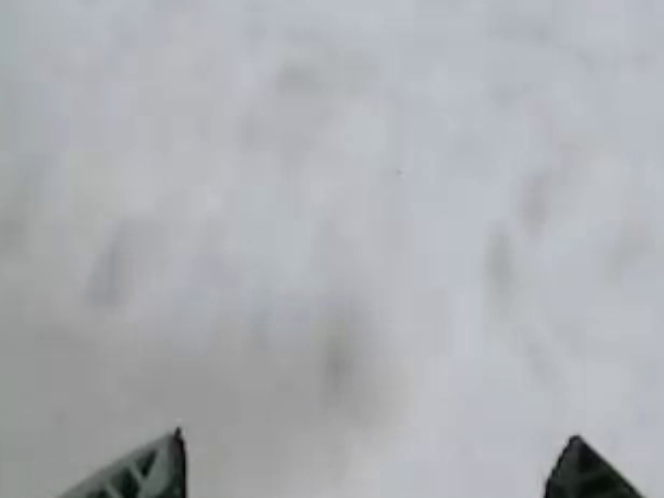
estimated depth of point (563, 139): 15 centimeters
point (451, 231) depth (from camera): 15 centimeters
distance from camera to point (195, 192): 16 centimeters
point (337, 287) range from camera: 15 centimeters
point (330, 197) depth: 15 centimeters
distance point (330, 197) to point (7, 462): 7 centimeters
